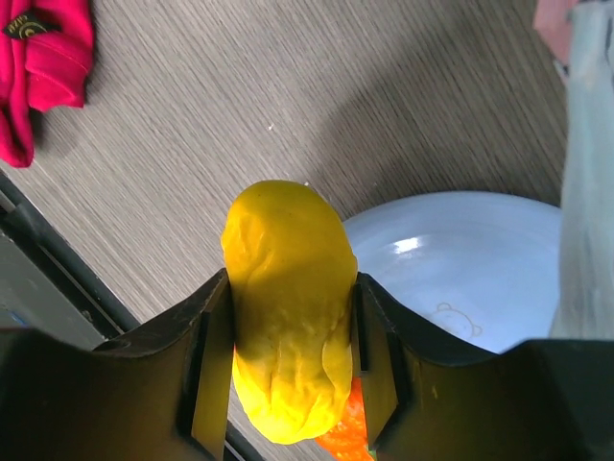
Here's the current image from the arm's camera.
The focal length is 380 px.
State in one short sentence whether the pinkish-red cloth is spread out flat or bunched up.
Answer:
The pinkish-red cloth is bunched up.
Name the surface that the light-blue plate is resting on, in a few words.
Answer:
the grey wood-grain surface
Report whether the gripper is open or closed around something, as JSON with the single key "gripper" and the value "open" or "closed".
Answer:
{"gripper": "closed"}
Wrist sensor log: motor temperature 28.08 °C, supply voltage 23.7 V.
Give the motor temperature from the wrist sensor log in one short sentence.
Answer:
The motor temperature is 28.08 °C.
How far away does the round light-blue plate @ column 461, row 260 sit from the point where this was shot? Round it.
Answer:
Roughly 19cm.
